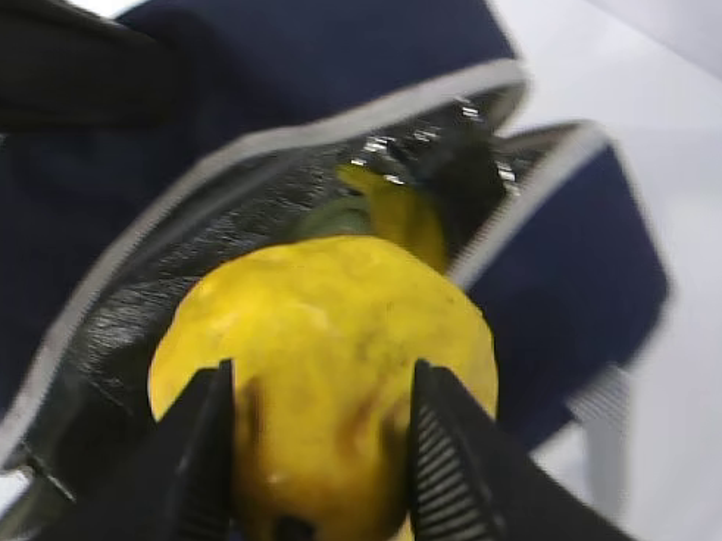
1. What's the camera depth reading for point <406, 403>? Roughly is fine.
12 cm.
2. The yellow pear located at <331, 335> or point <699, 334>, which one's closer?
Going with the yellow pear located at <331, 335>.
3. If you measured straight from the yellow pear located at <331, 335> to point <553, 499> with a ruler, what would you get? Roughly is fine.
Just about 5 cm.
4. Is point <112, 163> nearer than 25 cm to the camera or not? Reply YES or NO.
YES
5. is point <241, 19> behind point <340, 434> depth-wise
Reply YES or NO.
YES
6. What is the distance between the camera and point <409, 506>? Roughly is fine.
Point <409, 506> sits about 12 cm away.
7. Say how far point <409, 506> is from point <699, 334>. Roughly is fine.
I get 33 cm.
